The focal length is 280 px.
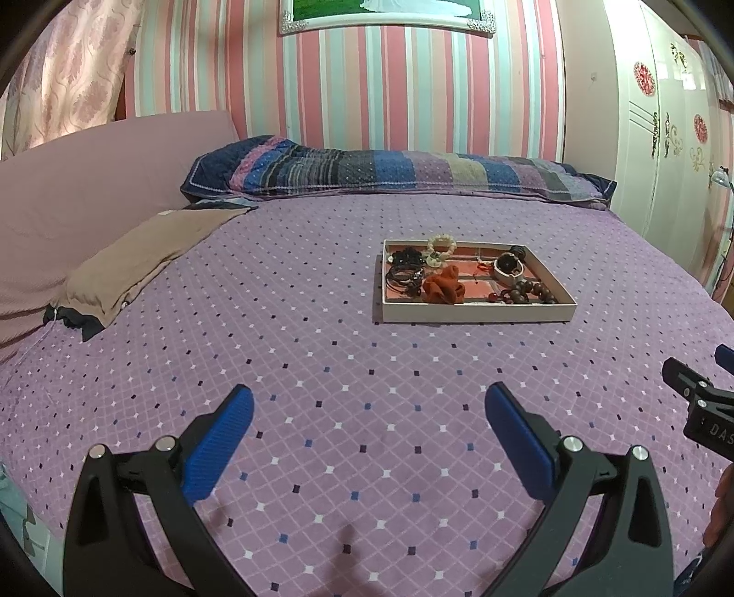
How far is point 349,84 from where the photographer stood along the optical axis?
1.378m

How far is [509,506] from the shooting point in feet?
0.594

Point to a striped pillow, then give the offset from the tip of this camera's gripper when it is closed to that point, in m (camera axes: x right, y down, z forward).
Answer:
(404, 172), offset (0.152, -0.577, 0.971)

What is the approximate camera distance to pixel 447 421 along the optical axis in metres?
0.272

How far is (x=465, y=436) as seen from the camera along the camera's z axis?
0.829 feet

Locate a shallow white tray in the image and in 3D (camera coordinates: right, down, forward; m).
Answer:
(477,315), at (0.163, 0.020, 0.401)

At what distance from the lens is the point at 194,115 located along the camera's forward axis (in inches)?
44.72

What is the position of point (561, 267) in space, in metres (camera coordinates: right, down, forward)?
(0.458, -0.080, 0.556)

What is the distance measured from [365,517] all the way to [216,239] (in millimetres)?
805

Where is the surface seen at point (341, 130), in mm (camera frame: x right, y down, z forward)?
(-169, -1084, 1552)

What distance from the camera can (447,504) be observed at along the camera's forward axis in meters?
0.195

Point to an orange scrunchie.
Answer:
[443, 287]

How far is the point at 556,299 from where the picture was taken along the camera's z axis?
1.464ft

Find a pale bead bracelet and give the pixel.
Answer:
(442, 244)

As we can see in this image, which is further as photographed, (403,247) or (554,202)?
(554,202)

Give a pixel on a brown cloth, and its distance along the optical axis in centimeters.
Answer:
(142, 262), 58.7 centimeters

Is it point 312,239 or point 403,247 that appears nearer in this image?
point 403,247

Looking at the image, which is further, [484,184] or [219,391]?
[484,184]

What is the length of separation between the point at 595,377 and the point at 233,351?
1.678 ft

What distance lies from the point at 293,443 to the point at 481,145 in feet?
6.244

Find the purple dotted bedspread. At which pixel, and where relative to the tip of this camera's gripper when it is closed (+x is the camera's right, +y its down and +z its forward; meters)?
(321, 368), offset (-0.057, 0.047, 0.209)

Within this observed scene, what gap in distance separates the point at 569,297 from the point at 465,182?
85.2cm

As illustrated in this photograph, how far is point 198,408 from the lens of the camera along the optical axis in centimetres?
27.7
